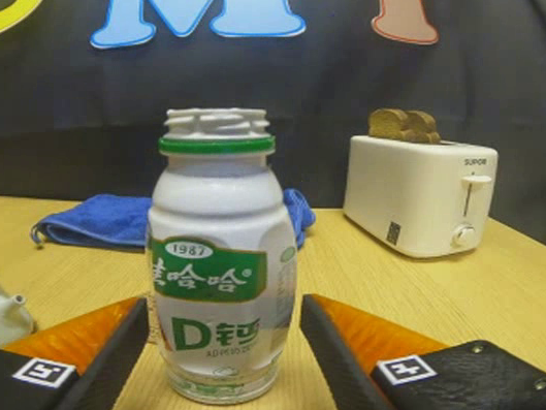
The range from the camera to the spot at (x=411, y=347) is 3.8 inches.
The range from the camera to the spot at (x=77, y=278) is 10.5 inches.
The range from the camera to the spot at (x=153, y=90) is 17.7 inches.
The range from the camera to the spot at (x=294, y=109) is 19.0 inches.
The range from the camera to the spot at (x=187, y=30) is 16.2 inches.
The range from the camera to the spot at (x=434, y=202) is 12.5 inches.
